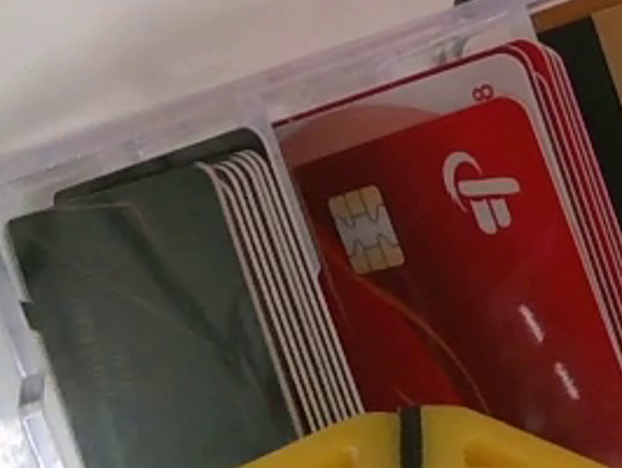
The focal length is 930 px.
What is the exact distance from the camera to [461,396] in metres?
0.107

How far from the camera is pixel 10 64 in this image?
0.148 metres

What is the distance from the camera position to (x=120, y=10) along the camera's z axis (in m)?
0.151

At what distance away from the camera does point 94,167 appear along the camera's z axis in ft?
0.498

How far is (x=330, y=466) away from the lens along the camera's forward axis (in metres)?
0.081

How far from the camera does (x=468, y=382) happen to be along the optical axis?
0.106m

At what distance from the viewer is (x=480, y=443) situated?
0.272ft

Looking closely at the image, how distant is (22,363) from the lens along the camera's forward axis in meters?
0.152

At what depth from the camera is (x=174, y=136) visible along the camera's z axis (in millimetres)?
154
